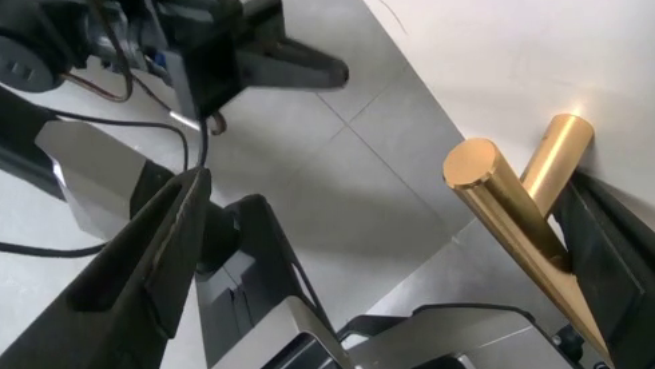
Input: Distance of the spot at pixel (528, 340) from camera < 70 cm? (Y/N)
Output: Y
Input: which one is more distant the spot at pixel (354, 294) or the spot at pixel (354, 116)
Output: the spot at pixel (354, 294)
Input: Determine whether the spot at pixel (302, 0) is positioned at a distance of less than 79 cm from the camera. (Y/N)
Output: Y
Input: What distance separates the spot at pixel (382, 112) from the spot at pixel (354, 294)?
Output: 42.3 cm
Input: Which is more close to camera, the spot at pixel (266, 142) or the spot at pixel (543, 366)?
Output: the spot at pixel (543, 366)
